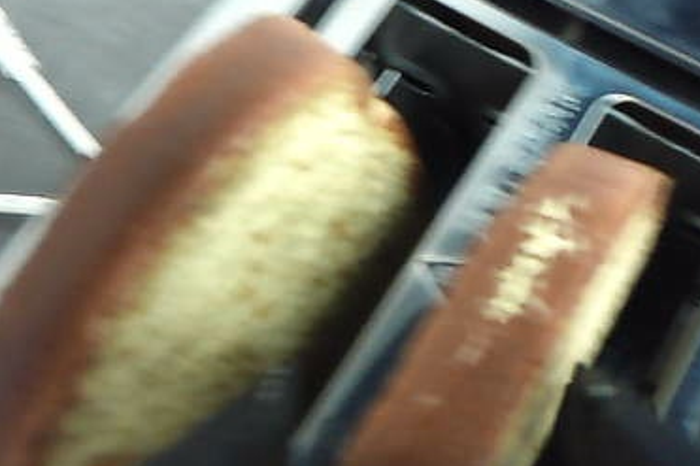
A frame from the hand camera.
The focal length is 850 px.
Report the depth value at the bread. (in centimeters) No need to be exact.
about 12 cm
